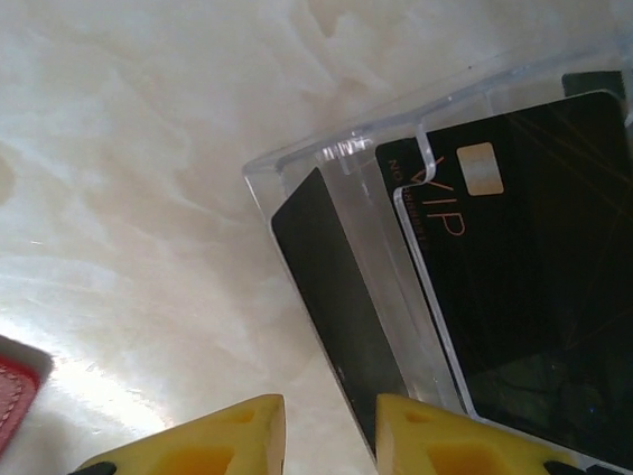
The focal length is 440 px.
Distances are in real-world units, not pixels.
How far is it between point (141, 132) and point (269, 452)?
3.46 inches

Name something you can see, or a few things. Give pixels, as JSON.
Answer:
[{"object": "clear plastic tray", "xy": [340, 156]}, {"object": "tilted black card", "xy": [340, 324]}]

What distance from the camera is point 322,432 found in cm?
15.0

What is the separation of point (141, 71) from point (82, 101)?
1.7cm

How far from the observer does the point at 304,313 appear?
0.14 meters

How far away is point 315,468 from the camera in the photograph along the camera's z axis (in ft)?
0.50

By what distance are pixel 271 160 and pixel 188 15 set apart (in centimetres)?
4.3

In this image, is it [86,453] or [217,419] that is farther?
[86,453]

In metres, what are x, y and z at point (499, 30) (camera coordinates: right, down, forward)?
(0.057, -0.065, 0.137)

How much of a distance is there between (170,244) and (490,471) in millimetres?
98

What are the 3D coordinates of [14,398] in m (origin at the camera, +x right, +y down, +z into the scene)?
(-0.084, 0.045, 0.123)

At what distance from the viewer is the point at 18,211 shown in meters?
0.12

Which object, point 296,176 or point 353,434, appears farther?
point 353,434

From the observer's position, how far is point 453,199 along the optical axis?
97 millimetres

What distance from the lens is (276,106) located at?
126 millimetres

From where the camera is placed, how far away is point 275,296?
13.7 centimetres

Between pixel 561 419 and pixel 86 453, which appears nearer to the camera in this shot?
pixel 561 419

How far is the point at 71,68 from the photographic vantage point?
11.3cm
